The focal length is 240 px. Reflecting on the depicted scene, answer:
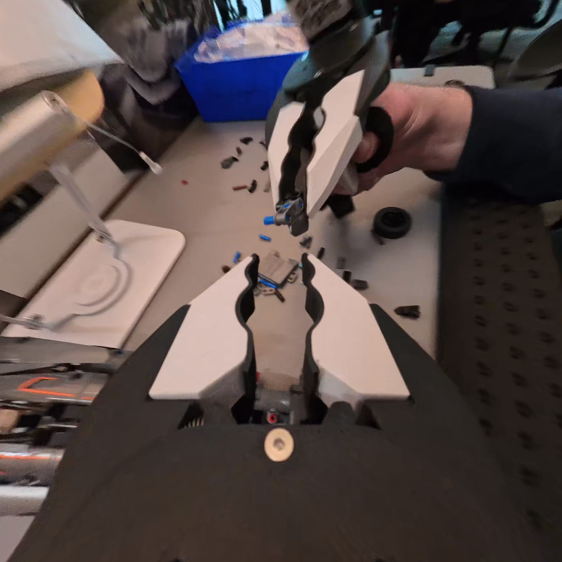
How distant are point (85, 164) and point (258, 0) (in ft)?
12.858

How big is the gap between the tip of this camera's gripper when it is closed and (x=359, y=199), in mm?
240

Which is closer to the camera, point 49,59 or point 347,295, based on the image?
point 347,295

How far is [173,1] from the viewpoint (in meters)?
0.425

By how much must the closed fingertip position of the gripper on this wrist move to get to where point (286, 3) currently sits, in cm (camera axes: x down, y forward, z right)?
(-18.1, 1.5, 0.4)

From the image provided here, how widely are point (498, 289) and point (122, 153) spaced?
593 millimetres

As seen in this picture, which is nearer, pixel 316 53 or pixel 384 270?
pixel 316 53

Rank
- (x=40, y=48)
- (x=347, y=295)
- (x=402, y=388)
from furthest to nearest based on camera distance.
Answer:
(x=40, y=48)
(x=347, y=295)
(x=402, y=388)

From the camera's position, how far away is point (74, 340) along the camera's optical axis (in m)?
0.284

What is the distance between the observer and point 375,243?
29.6 cm

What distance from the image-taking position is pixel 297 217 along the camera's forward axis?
0.453ft

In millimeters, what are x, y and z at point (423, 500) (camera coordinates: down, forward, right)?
(39, 42, 25)

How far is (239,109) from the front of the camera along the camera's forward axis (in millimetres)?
479

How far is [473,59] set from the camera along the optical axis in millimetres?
1591

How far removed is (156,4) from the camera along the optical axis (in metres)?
0.398

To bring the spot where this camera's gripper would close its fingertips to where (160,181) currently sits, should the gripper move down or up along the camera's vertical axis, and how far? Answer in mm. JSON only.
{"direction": "up", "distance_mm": 166}

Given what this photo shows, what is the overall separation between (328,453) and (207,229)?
1.131 feet

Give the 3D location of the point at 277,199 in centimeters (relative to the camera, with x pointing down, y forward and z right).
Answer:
(-5.2, 15.2, -0.2)

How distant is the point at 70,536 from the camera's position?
0.038 meters

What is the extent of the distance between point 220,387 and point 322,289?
5.6 centimetres

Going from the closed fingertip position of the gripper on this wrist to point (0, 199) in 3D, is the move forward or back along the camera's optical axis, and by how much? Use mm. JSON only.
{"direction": "forward", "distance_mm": 39}

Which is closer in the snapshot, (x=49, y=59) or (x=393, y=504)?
(x=393, y=504)

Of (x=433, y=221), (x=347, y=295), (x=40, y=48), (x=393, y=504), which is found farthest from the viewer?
(x=433, y=221)

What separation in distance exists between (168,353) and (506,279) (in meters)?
0.296

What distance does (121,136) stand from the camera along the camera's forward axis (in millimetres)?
412

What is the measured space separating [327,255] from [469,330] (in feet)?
0.520

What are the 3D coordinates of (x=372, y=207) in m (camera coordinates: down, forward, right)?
(-0.102, 0.326, 0.127)
